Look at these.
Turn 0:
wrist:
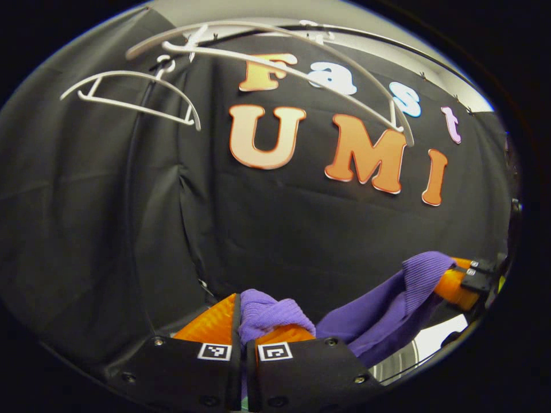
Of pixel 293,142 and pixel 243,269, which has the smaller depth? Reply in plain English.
I'd say pixel 293,142.
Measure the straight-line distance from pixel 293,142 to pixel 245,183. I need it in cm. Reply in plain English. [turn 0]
My estimate is 25.6 cm.
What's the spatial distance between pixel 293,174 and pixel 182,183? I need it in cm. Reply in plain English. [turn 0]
50.2 cm
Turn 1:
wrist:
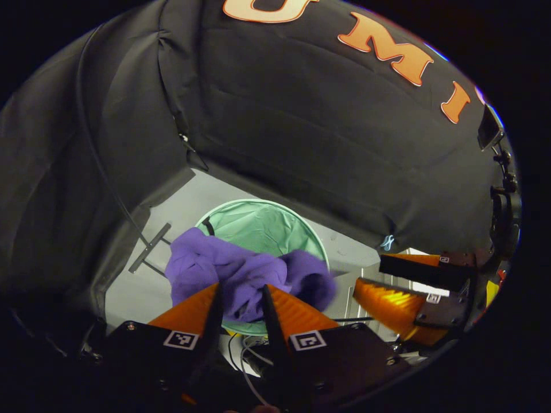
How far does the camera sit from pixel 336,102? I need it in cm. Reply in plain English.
About 45.4 cm.
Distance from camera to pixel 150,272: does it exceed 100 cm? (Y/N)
N
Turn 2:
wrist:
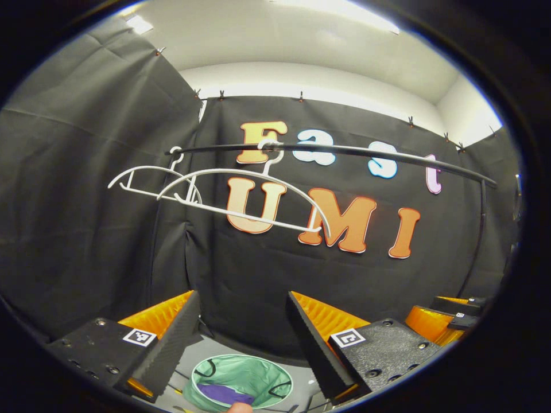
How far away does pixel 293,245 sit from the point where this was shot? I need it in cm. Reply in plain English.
78.3 cm from the camera.
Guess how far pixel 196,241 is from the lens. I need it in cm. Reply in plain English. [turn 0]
It's about 78.0 cm away.
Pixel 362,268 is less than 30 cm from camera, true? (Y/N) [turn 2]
N
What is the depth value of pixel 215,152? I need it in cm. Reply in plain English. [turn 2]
Roughly 95.1 cm.
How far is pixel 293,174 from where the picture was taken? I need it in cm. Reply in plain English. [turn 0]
63.7 cm.
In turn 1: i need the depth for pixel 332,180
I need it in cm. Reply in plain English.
72.4 cm or so.
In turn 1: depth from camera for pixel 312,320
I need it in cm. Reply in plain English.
Maybe 8.7 cm.
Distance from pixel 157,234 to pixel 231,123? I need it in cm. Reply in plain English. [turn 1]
They're about 61.4 cm apart.
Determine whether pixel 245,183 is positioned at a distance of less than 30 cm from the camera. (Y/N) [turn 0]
N
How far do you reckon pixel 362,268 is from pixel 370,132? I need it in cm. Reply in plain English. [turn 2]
Best guess: 73.8 cm.
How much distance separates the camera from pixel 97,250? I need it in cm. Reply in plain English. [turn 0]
I'd estimate 35.5 cm.
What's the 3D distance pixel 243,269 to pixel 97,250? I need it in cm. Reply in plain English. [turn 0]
They're about 59.5 cm apart.
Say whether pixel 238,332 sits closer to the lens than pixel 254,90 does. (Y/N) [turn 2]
Y
